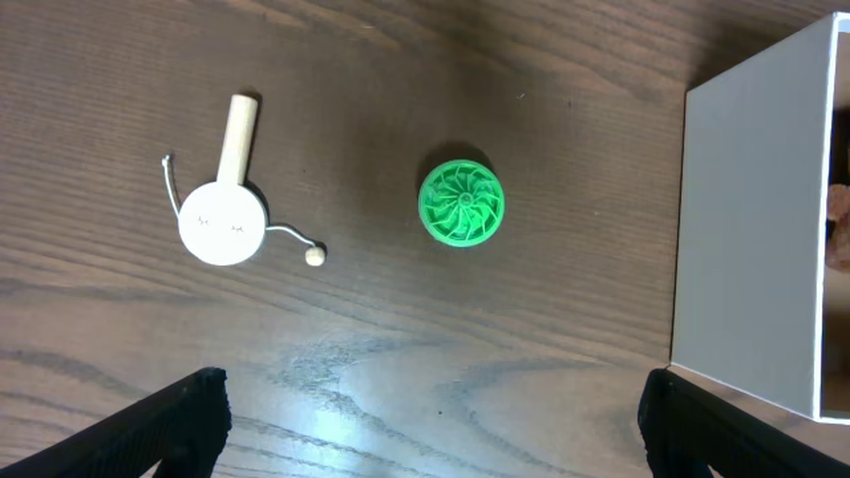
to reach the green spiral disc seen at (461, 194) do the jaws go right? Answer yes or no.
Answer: yes
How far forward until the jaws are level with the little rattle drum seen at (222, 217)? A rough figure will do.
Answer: Looks like 0.17m.
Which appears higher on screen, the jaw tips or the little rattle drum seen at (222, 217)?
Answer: The little rattle drum seen at (222, 217) is higher in the picture.
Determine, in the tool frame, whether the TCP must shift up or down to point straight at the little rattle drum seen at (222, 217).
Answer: Move the gripper down.
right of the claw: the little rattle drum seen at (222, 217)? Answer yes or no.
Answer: no
